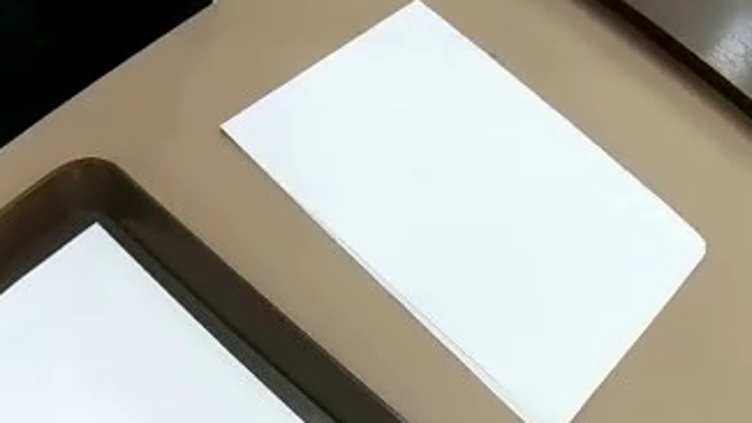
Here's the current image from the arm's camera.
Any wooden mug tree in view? nope
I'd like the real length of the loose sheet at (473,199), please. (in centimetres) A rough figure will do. 30 cm
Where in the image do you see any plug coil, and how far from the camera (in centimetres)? not found
